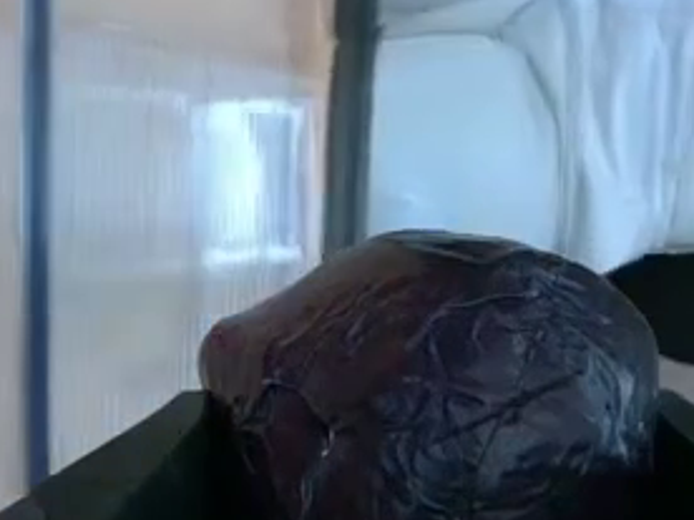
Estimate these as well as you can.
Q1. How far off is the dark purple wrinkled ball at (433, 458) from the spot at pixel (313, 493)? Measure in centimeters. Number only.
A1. 1.3

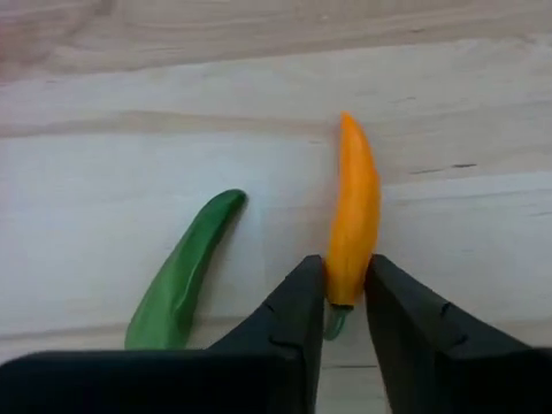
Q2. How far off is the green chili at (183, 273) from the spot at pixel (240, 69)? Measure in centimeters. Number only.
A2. 6.5

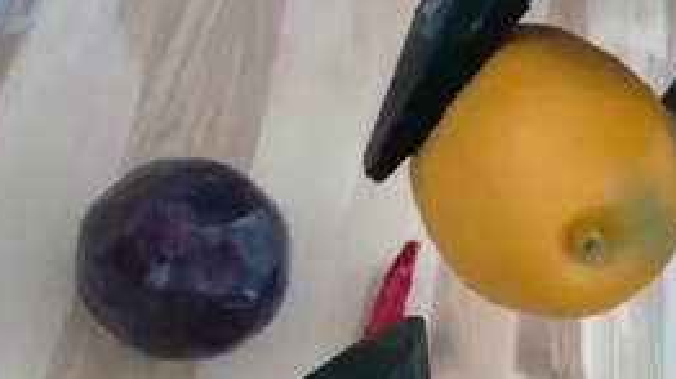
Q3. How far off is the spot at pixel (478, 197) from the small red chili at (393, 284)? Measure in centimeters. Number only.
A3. 19.4

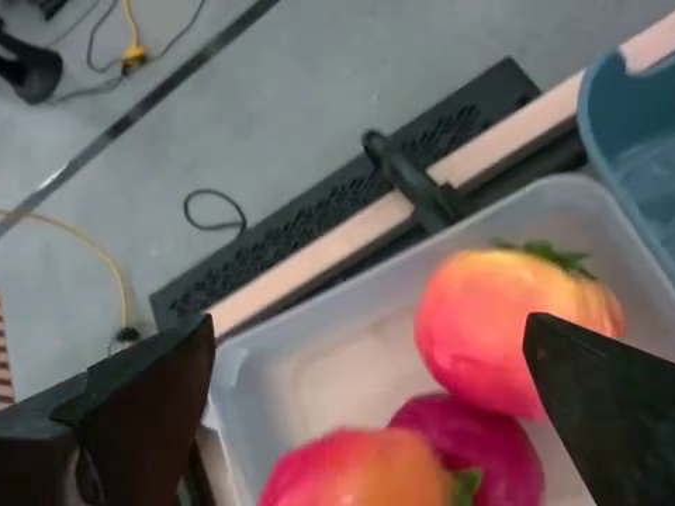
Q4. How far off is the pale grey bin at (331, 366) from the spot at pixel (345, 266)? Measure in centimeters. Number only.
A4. 5.4

